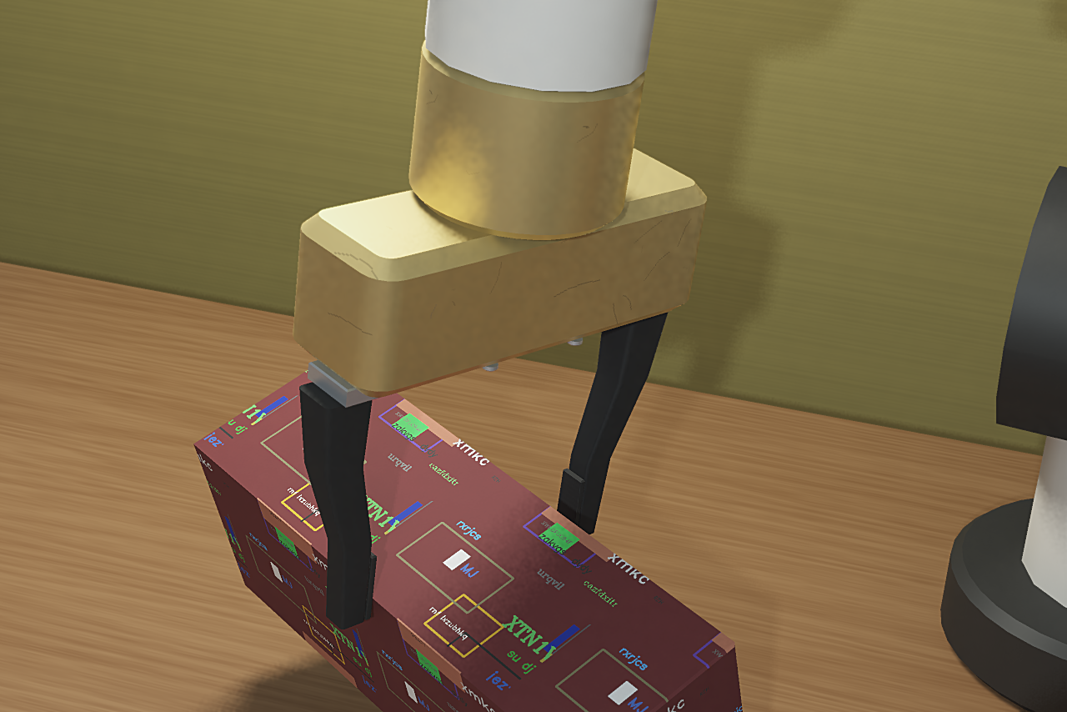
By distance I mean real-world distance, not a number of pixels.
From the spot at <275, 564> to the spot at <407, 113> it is 518 mm.
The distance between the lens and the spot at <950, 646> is 773 mm.
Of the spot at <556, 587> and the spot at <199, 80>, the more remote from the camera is the spot at <199, 80>.
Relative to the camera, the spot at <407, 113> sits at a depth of 1134 mm.
